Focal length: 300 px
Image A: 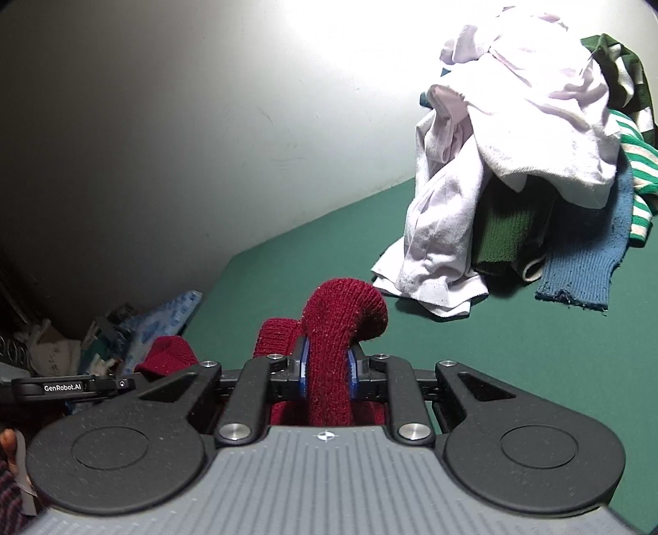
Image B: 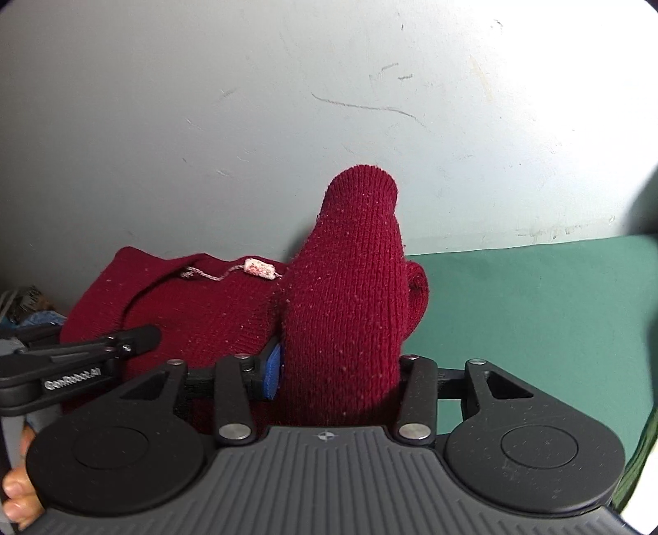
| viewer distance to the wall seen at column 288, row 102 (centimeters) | 19.2 |
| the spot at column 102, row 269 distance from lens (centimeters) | 40.6 |
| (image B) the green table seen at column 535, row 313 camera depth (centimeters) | 17.6 |
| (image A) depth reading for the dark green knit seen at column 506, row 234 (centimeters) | 21.7 |
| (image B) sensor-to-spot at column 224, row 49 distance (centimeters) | 16.3 |
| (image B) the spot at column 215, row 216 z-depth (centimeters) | 28.5 |
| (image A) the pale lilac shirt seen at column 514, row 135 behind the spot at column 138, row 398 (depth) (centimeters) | 13.4 |
